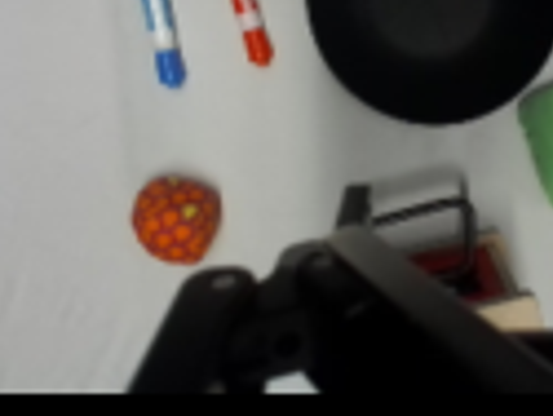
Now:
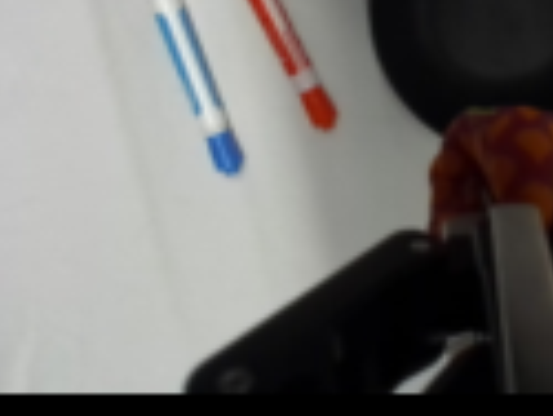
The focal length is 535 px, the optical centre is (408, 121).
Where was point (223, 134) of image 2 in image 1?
[171, 52]
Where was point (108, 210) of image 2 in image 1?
[59, 96]
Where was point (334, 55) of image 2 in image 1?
[279, 4]
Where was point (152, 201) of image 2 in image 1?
[100, 97]
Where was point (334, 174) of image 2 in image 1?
[261, 106]
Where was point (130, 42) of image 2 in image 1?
out of view
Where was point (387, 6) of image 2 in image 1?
out of view
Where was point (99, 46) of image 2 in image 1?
out of view
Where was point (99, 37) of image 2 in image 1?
out of view
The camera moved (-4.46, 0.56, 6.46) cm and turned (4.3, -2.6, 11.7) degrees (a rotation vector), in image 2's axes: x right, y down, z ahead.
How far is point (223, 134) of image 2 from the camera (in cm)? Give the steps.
Match in image 1: (171, 52)
Lens distortion: small
Corrected for the turn = (171, 52) rotated by (-4.3, 2.6, -11.7) degrees = (195, 139)
Parallax in x = 195 - 223 = -28 px
Pixels from centre = 195 - 408 = -213 px
Depth = (focal length * move right - pixels from centre * move ahead) / parallax = (535 * (-4.46) - (-213) * 6.46) / (-28) = (-2386.1 - (-1375.98)) / (-28) = -1010.12 / (-28) = 36.1 cm
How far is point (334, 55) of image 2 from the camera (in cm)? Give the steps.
Match in image 1: (279, 4)
Lens distortion: small
Corrected for the turn = (279, 4) rotated by (-4.3, 2.6, -11.7) degrees = (289, 72)
Parallax in x = 289 - 334 = -45 px
Pixels from centre = 289 - 408 = -119 px
Depth = (focal length * move right - pixels from centre * move ahead) / parallax = (535 * (-4.46) - (-119) * 6.46) / (-45) = (-2386.1 - (-768.74)) / (-45) = -1617.36 / (-45) = 35.9 cm
